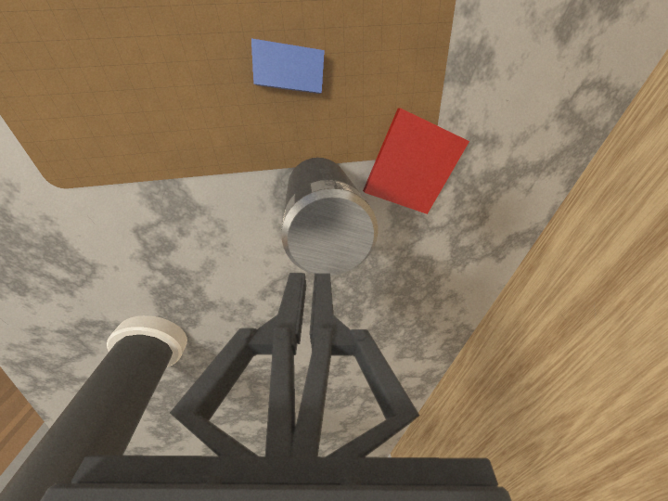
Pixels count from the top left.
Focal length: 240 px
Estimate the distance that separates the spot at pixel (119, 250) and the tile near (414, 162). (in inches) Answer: about 13.6 inches
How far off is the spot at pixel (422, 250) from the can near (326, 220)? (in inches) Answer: about 8.6 inches
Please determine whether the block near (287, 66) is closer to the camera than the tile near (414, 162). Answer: yes
